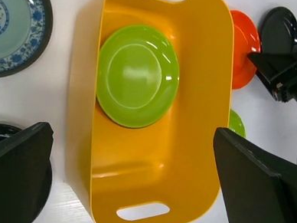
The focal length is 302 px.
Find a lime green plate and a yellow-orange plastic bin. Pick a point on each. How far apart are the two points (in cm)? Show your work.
Lime green plate: pixel (137, 74), depth ≈ 44.8 cm
Yellow-orange plastic bin: pixel (158, 158), depth ≈ 51.0 cm
Difference across the image ≈ 14.2 cm
Depth difference = 51.0 - 44.8 = 6.2 cm
Straight-line distance = sqrt(difference across the image^2 + depth difference^2) = sqrt(14.2^2 + 6.2^2) = 15.5 cm
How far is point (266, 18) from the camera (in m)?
0.625
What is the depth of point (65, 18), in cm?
40.6
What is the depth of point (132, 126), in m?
0.441
